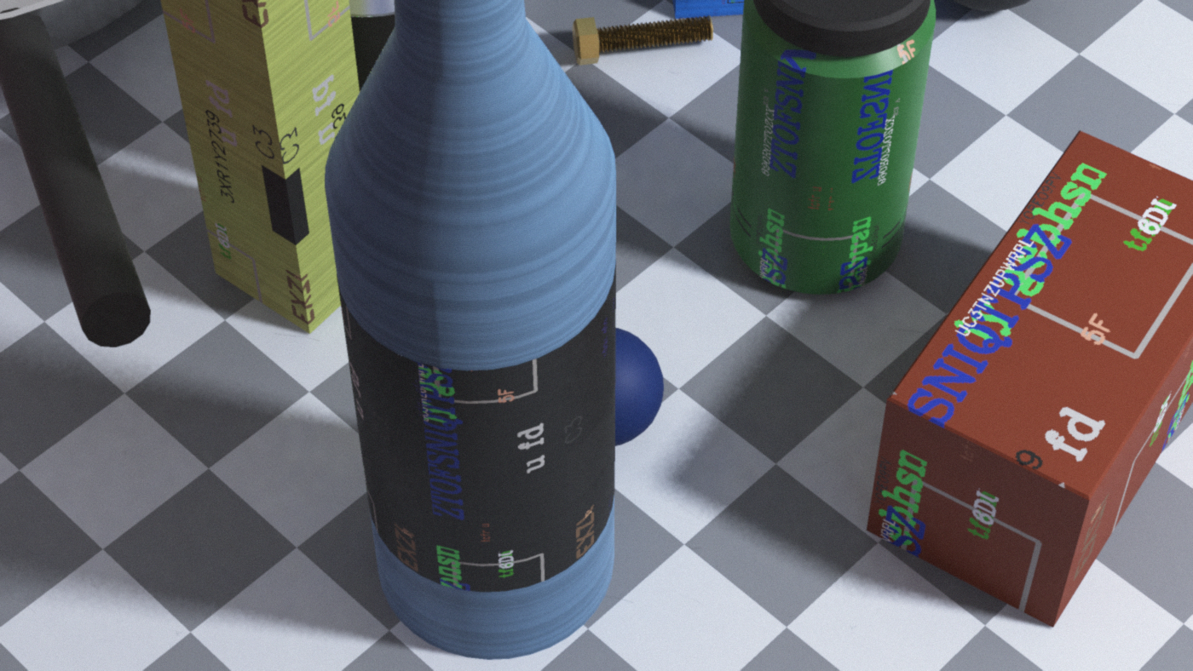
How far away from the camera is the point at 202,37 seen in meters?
0.738

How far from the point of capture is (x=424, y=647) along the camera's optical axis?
75.2 cm

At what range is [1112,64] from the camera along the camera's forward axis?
0.907m

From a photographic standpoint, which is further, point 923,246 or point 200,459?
point 923,246

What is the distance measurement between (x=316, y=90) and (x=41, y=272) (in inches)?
6.00

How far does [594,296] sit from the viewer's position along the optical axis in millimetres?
635

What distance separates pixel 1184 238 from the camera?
2.489 feet

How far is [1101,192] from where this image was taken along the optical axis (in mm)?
771

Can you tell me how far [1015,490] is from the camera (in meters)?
0.716

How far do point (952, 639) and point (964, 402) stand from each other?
3.26 inches

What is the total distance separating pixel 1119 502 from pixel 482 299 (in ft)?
0.832

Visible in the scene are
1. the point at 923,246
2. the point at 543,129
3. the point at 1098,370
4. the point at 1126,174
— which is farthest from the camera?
the point at 923,246

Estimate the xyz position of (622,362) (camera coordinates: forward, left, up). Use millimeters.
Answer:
(773, -8, -9)

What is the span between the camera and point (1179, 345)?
28.84 inches

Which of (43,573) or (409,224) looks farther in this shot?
(43,573)

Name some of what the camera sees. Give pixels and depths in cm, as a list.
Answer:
- box [1047, 385]: 72.3 cm

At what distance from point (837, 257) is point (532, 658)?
6.93 inches

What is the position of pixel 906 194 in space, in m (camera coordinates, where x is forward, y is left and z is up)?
(0.816, -0.105, 0.048)
